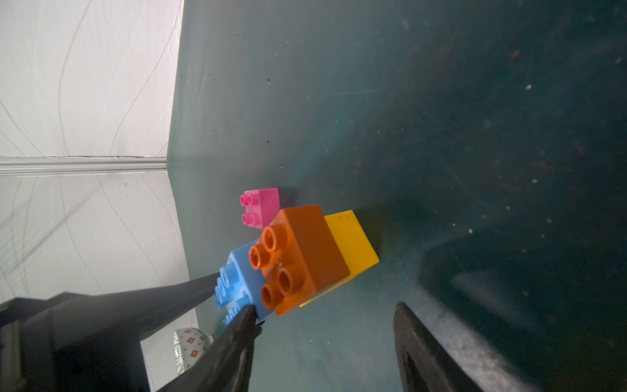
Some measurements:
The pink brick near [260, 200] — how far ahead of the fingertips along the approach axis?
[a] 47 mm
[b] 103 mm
b
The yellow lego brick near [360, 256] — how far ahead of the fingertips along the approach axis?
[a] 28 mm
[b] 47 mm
a
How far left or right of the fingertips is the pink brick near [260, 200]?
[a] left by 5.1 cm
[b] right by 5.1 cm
a
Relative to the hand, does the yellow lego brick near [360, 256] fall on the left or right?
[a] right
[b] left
a
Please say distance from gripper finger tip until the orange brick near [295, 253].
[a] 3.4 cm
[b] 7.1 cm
a
